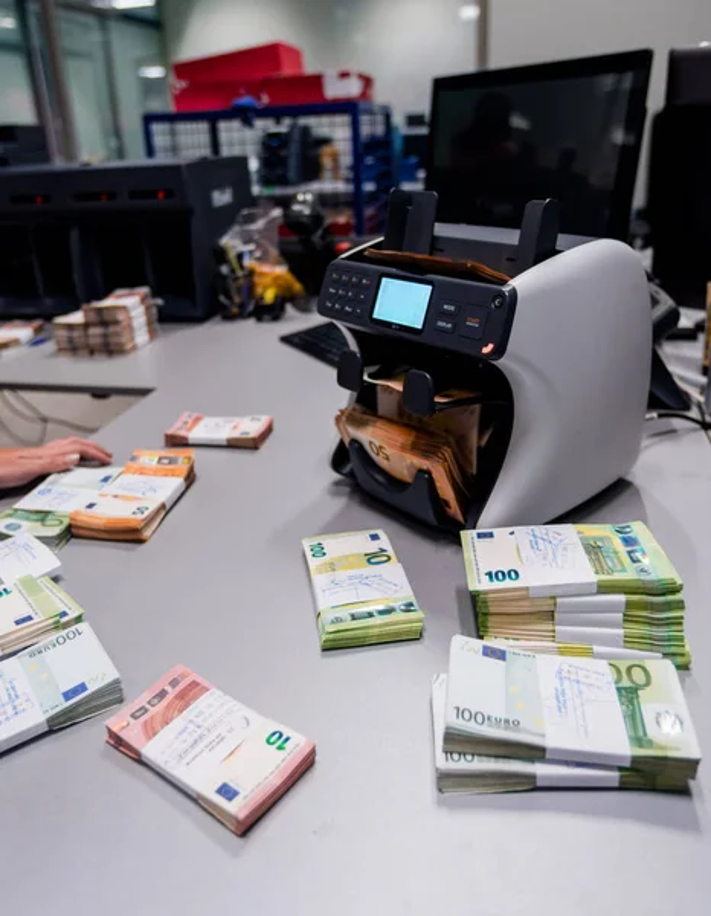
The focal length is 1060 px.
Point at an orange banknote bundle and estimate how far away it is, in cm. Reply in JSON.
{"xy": [136, 496], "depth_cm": 91.1}
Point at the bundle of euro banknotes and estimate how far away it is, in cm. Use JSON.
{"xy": [557, 722], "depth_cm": 66.4}
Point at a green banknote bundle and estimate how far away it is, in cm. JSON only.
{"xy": [527, 770], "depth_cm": 65.6}
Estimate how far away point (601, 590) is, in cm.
72.7
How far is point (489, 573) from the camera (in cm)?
74.8
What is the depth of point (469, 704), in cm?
67.1
